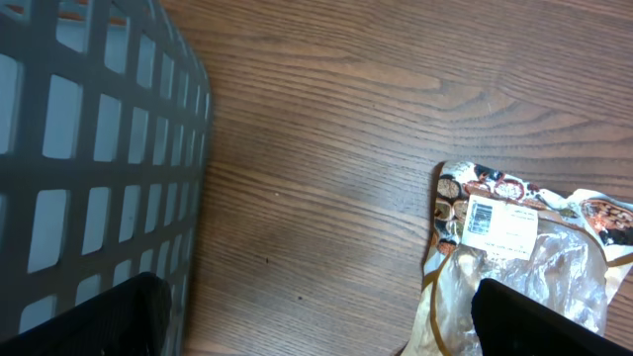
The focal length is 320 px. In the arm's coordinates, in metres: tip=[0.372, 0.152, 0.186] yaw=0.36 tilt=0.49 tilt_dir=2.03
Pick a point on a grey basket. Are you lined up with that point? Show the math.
Grey basket: at (106, 110)
Going straight down, the gripper lands at: (327, 222)
Error right in the image ≈ -0.090 m
Error up in the image ≈ 0.063 m
Image right, in the arm's axes = (cos(yaw), sin(yaw)) = (cos(0.36), sin(0.36)) = (0.936, 0.352)
Image up, in the arm's axes = (-sin(yaw), cos(yaw)) = (-0.352, 0.936)
Move = error right × image right + error up × image up = -0.090 × (0.936, 0.352) + 0.063 × (-0.352, 0.936) = (-0.106, 0.027) m
Goal = tip + move = (0.372, 0.152) + (-0.106, 0.027) = (0.266, 0.179) m
Distance to move = √((-0.106)² + 0.027²) = 0.109 m
Lined up (within 0.02 m)? 0.109 ≥ 0.02, so no
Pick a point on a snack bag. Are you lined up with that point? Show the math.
Snack bag: at (539, 240)
Going straight down, the gripper lands at: (327, 222)
Error right in the image ≈ 0.161 m
Error up in the image ≈ -0.007 m
Image right, in the arm's axes = (cos(yaw), sin(yaw)) = (cos(0.36), sin(0.36)) = (0.936, 0.352)
Image up, in the arm's axes = (-sin(yaw), cos(yaw)) = (-0.352, 0.936)
Move = error right × image right + error up × image up = 0.161 × (0.936, 0.352) + (-0.007) × (-0.352, 0.936) = (0.153, 0.050) m
Goal = tip + move = (0.372, 0.152) + (0.153, 0.050) = (0.525, 0.202) m
Distance to move = √(0.153² + 0.050²) = 0.161 m
Lined up (within 0.02 m)? 0.161 ≥ 0.02, so no
